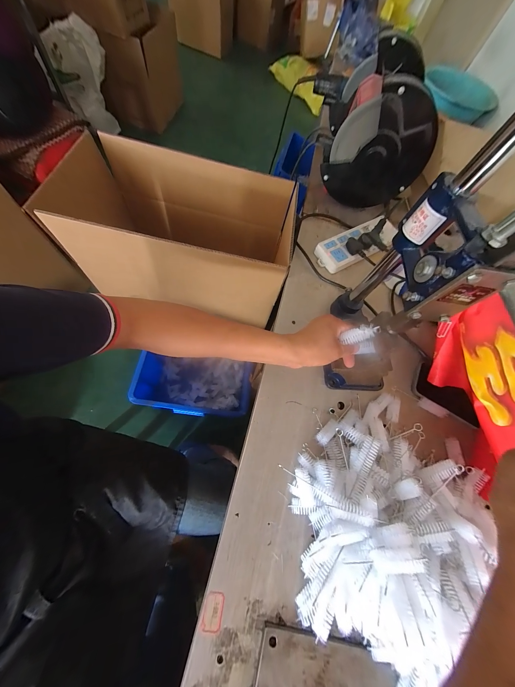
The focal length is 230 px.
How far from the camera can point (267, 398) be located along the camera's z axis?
1.312ft

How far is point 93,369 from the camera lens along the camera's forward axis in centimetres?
98.0

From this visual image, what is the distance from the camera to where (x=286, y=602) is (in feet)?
0.988

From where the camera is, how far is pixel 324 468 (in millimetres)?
344

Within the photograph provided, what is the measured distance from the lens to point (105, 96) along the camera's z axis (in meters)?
1.488

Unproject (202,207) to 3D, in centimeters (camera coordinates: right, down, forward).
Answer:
(-17.7, -43.4, 71.9)

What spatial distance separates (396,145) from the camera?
48.7 cm

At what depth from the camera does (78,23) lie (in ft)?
4.163

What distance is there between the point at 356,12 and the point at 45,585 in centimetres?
224.0

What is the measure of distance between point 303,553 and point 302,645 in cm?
8.9

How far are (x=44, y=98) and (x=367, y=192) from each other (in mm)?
1048

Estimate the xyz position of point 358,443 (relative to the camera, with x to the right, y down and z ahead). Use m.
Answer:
(0.154, 0.151, 0.342)

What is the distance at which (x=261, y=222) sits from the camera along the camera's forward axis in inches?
28.69

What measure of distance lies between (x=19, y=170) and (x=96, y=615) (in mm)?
1263

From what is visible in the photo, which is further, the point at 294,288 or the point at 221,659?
the point at 294,288

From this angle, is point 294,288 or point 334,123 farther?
point 334,123

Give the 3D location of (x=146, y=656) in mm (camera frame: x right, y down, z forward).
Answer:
(-217, 614, 442)

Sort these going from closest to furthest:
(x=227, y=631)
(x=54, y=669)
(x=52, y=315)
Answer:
(x=52, y=315) < (x=227, y=631) < (x=54, y=669)

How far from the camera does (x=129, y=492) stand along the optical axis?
41.8 centimetres

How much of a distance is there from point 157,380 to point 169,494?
657mm

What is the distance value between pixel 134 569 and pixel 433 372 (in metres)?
0.650

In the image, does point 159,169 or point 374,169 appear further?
point 159,169

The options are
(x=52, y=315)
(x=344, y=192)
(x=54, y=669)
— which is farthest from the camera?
(x=344, y=192)
